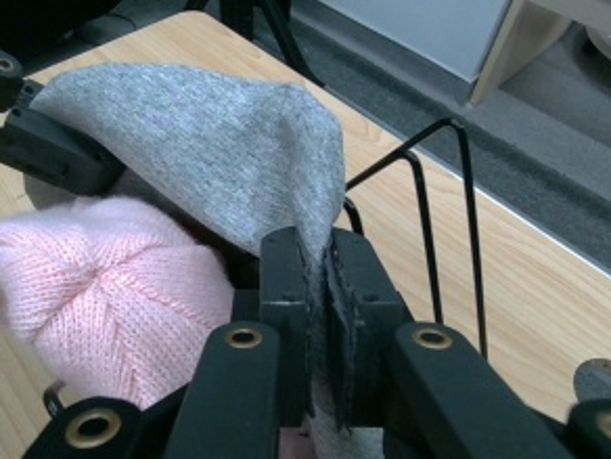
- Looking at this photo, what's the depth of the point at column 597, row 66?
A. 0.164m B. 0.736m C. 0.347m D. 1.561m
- D.
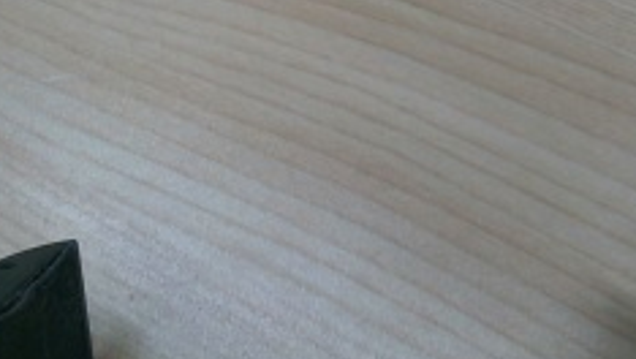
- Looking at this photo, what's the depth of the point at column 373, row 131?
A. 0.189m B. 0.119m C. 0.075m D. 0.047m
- B.
